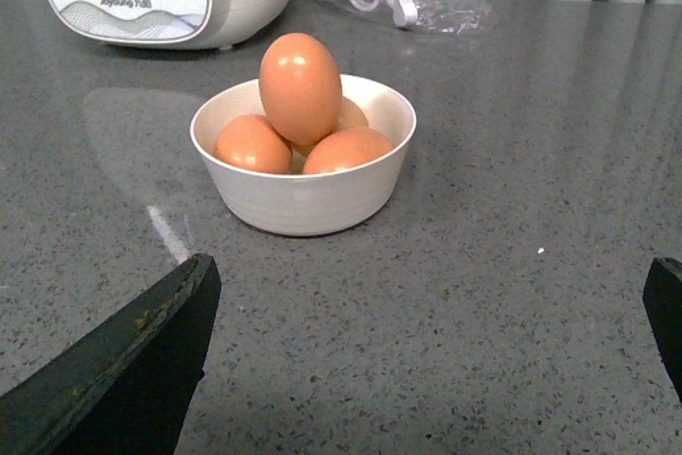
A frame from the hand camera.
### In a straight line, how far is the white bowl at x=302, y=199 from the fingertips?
approx. 150 mm

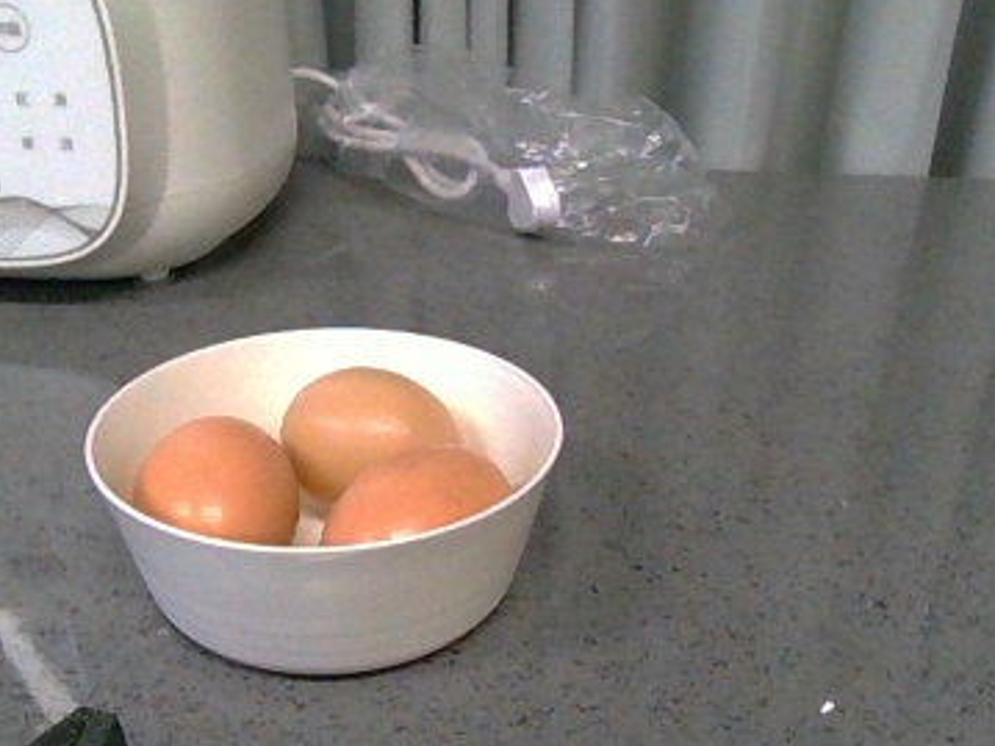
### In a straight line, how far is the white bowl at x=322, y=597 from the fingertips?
approx. 146 mm

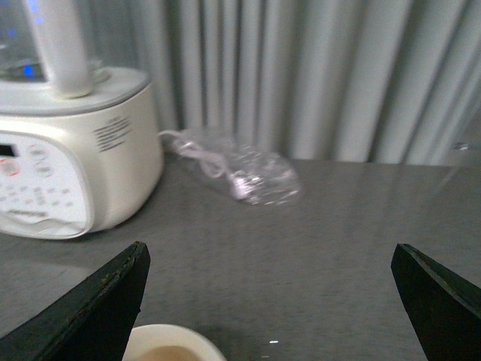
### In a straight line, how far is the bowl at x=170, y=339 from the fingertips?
approx. 171 mm

